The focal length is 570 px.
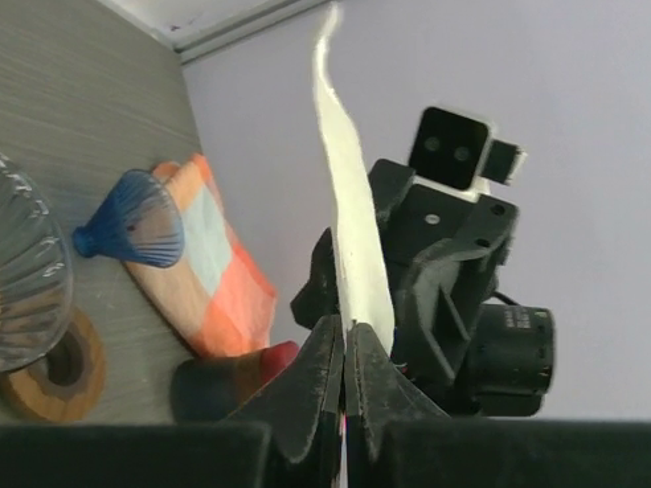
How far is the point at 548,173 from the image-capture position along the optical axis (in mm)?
771

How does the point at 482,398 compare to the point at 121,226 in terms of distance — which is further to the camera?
the point at 121,226

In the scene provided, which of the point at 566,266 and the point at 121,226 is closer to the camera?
the point at 121,226

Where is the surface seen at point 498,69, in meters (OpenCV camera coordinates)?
(0.242, -0.244, 0.798)

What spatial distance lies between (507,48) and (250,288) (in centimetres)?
48.8

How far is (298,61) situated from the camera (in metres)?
0.883

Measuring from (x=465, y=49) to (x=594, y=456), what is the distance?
2.793 feet

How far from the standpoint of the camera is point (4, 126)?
20.16 inches

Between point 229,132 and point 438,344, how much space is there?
0.723 m

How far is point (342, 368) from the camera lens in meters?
0.107

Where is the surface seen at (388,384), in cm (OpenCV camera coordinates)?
(1.1, 2.4, 9.6)

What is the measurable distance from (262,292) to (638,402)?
0.523 metres

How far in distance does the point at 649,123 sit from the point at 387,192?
2.011 ft

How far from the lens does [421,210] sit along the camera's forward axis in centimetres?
30.1

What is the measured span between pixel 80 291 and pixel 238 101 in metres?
0.469

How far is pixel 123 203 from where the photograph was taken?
0.532 meters

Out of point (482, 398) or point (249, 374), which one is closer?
point (482, 398)

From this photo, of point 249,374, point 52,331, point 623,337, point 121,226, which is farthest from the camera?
point 623,337

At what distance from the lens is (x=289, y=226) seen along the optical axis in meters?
0.876

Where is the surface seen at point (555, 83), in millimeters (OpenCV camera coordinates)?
(315, -218, 775)

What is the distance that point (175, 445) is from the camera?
0.110 feet

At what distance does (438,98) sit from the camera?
820mm

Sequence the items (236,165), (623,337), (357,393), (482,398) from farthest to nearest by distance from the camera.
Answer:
(236,165) > (623,337) > (482,398) > (357,393)
